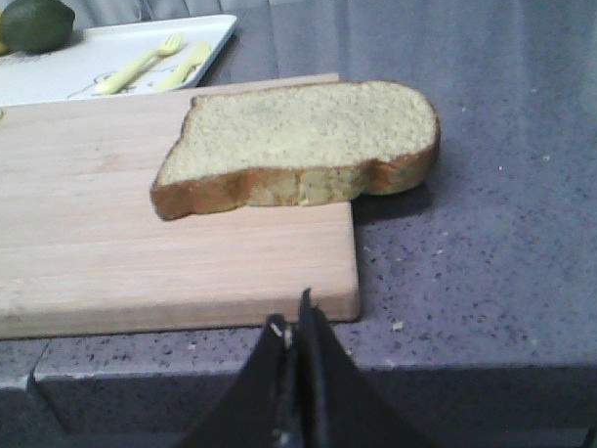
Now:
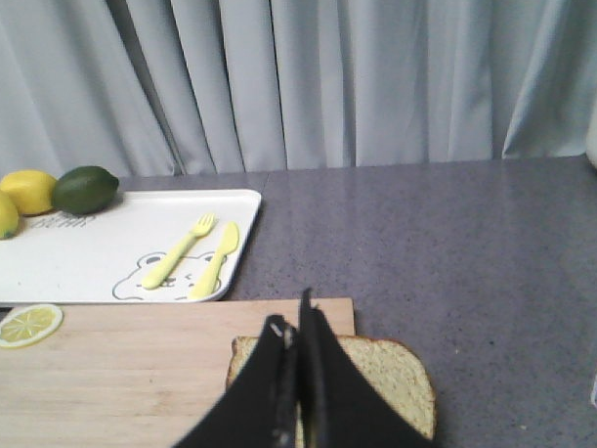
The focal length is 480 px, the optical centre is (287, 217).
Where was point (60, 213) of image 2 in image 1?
[13, 55]
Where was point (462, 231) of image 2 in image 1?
[470, 26]
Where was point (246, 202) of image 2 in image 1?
[220, 27]
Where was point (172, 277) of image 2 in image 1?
[132, 86]
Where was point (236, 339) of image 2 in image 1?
[196, 97]
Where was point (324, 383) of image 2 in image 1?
on the gripper
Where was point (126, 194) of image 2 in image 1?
[85, 31]
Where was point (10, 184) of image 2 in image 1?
out of view
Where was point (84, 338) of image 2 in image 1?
[23, 127]
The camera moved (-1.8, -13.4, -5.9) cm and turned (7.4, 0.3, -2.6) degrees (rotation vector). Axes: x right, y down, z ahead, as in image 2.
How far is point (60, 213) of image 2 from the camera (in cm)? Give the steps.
Same point in image 1: (13, 55)
Lens distortion: small
Without the rotation = (13, 55) rotated by (-7.4, -0.3, 2.6) degrees = (25, 109)
Disparity in y = 109 - 213 = -104 px
Pixels from centre = 109 - 217 = -108 px
Depth = (focal length × move down - pixels from centre × move ahead) / disparity = (480 × (-13.4) - (-108) × (-5.9)) / (-104) = (-6432 - 637.2) / (-104) = -7069.2 / (-104) = 68.0 cm
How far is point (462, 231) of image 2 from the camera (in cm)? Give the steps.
Same point in image 1: (470, 26)
Lens distortion: small
Without the rotation = (470, 26) rotated by (-7.4, -0.3, 2.6) degrees = (467, 103)
Disparity in y = 103 - 231 = -128 px
Pixels from centre = 103 - 217 = -114 px
Depth = (focal length × move down - pixels from centre × move ahead) / disparity = (480 × (-13.4) - (-114) × (-5.9)) / (-128) = (-6432 - 672.6) / (-128) = -7104.6 / (-128) = 55.5 cm
